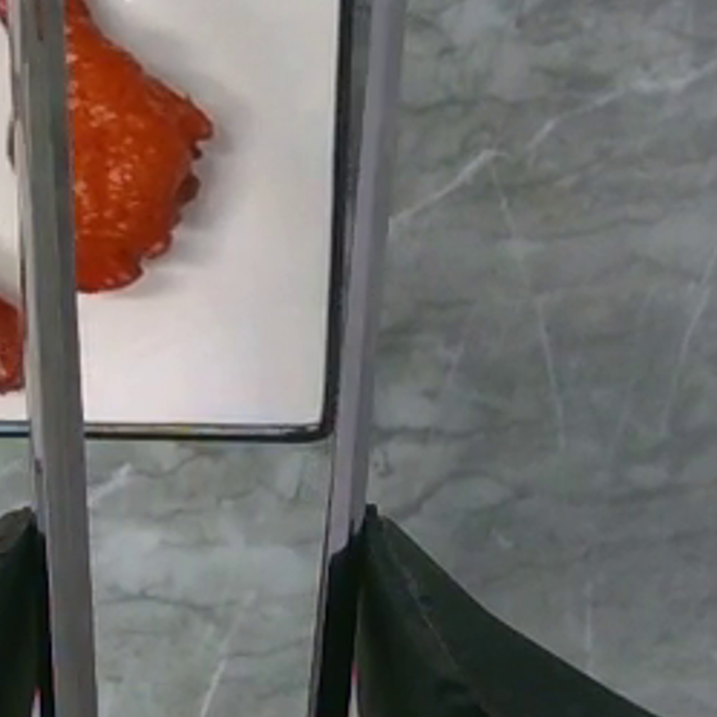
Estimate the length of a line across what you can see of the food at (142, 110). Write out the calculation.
Real span ≈ 2.4 cm
Edge pixels: (70, 114), (196, 108)
Span in pixels = √((196 - 70)² + (114 - 108)²) = 126 px
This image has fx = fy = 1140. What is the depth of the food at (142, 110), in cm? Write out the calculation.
Depth = focal length × real span / span in pixels = 1140 × 2.4 / 126 = 21.7 cm
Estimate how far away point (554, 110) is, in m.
0.25
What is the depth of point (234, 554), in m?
0.26
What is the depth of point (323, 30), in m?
0.23
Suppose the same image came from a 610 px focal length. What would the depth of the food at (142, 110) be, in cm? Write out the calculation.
Depth = focal length × real span / span in pixels = 610 × 2.4 / 126 = 11.6 cm
